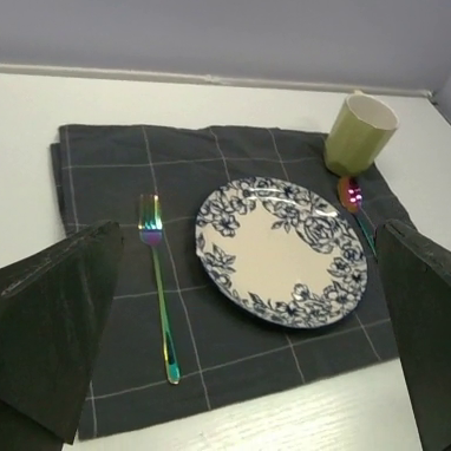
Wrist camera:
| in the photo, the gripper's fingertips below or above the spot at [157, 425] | above |
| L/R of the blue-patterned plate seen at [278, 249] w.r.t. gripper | right |
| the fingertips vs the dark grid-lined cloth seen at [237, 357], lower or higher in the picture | higher |
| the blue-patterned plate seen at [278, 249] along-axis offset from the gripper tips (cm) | 20 |
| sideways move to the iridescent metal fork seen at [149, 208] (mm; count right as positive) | -129 |
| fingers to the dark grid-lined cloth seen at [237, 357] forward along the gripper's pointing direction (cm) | 6 |
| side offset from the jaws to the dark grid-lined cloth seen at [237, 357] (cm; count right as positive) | -2 |
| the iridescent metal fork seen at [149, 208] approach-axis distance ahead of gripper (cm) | 22 |
